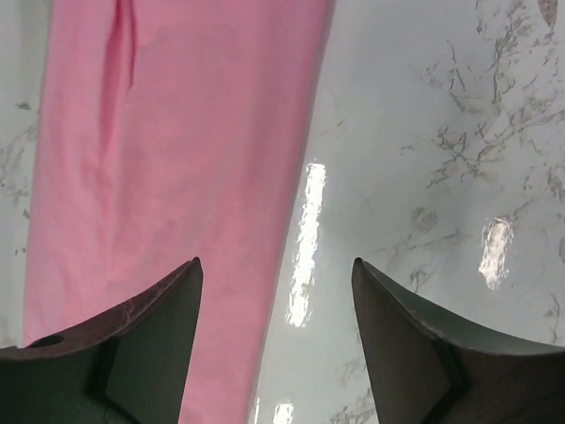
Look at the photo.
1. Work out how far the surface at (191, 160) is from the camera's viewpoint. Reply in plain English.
Along the camera's viewing axis, the surface at (191, 160) is 24.4 centimeters out.
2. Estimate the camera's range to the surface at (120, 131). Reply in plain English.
Seen from the camera, the surface at (120, 131) lies at a depth of 26.5 centimeters.
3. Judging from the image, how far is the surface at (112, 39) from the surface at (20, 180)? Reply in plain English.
Taking depth into account, the surface at (112, 39) and the surface at (20, 180) are 15.9 centimeters apart.
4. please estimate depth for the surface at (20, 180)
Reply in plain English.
The estimated depth of the surface at (20, 180) from the camera is 31.7 centimeters.
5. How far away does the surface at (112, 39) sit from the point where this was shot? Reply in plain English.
The estimated depth of the surface at (112, 39) from the camera is 24.9 centimeters.
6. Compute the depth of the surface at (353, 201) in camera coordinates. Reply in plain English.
Along the camera's viewing axis, the surface at (353, 201) is 20.5 centimeters out.
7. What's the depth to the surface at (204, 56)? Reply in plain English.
From the lens, the surface at (204, 56) is about 23.1 centimeters away.
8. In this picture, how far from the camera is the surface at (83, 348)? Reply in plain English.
The surface at (83, 348) appears at a camera distance of 6.7 centimeters.
